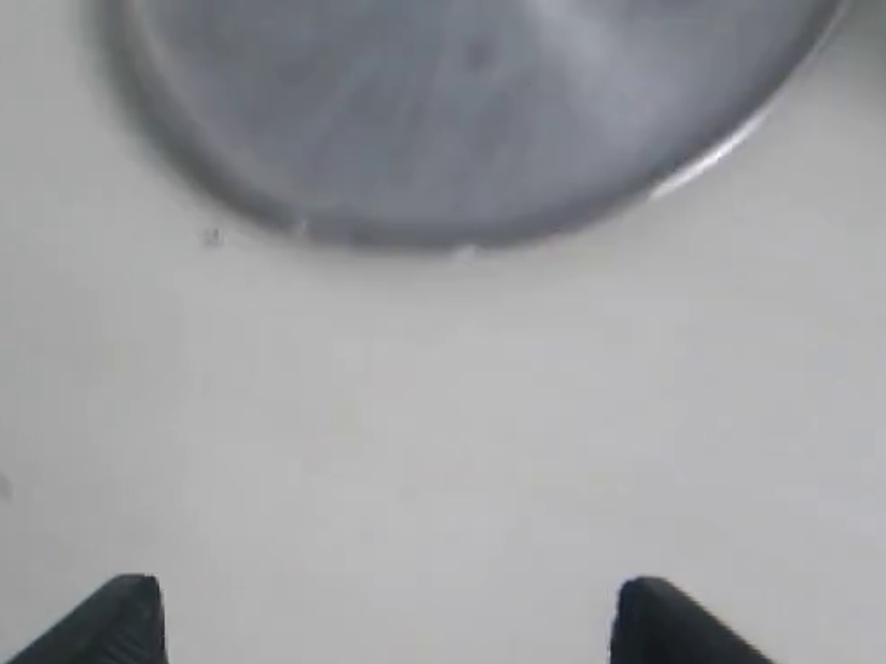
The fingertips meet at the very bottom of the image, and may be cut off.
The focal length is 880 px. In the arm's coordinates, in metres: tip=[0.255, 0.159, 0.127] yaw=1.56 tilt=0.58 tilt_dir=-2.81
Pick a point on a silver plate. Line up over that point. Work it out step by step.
Silver plate: at (421, 124)
Going straight down, the gripper lands at: (489, 602)
Error right in the image ≈ -0.023 m
Error up in the image ≈ 0.160 m
Image right, in the arm's axes = (cos(yaw), sin(yaw)) = (cos(1.56), sin(1.56)) = (0.011, 1.000)
Image up, in the arm's axes = (-sin(yaw), cos(yaw)) = (-1.000, 0.011)
Move = error right × image right + error up × image up = -0.023 × (0.011, 1.000) + 0.160 × (-1.000, 0.011) = (-0.160, -0.021) m
Target = tip + move = (0.255, 0.159) + (-0.160, -0.021) = (0.095, 0.138) m
Length of the move = √((-0.160)² + (-0.021)²) = 0.161 m
Already lined up (within 0.02 m)? 0.161 ≥ 0.02, so no
